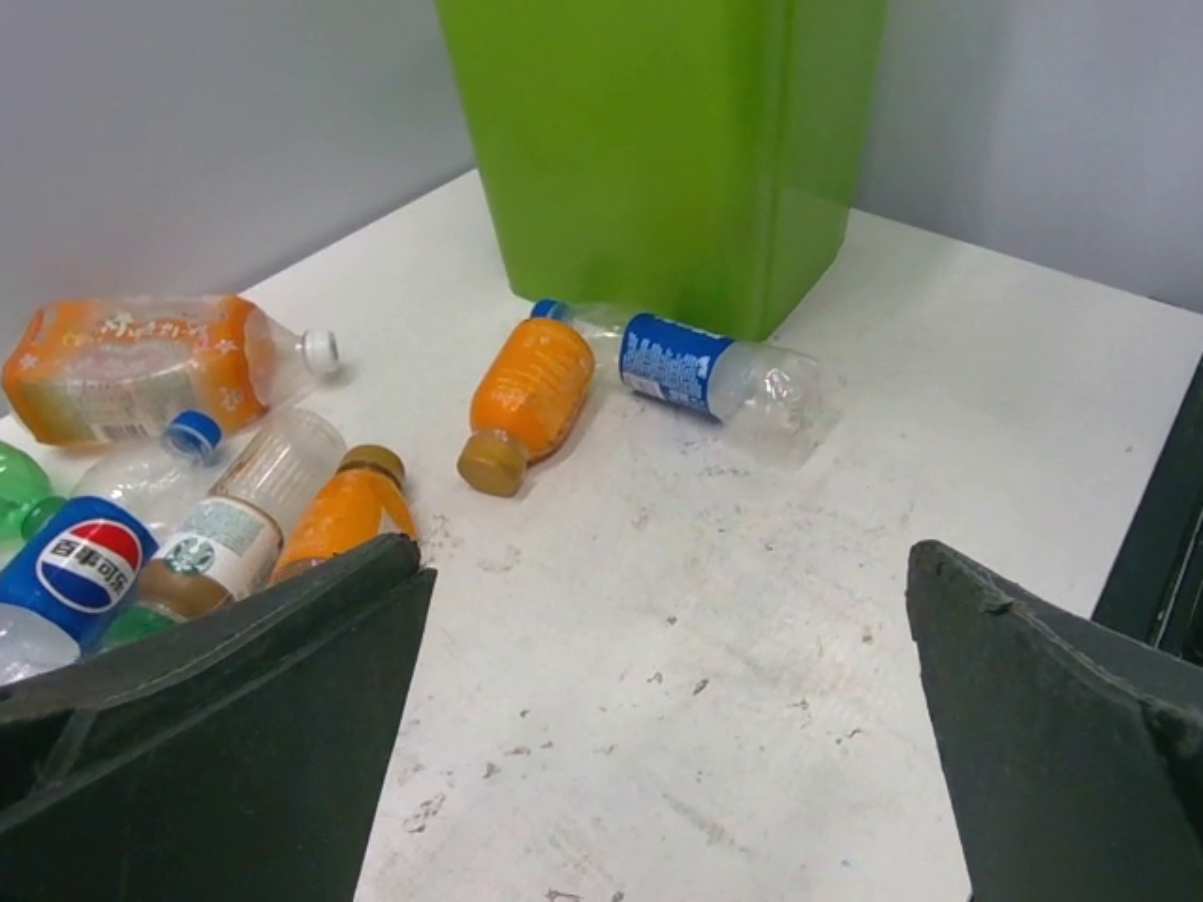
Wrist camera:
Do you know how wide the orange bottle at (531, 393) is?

62 millimetres.

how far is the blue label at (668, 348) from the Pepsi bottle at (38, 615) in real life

378 millimetres.

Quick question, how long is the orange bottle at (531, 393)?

123 millimetres.

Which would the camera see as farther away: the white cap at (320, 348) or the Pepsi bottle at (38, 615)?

The white cap.

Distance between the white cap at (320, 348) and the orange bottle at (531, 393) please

180 millimetres.

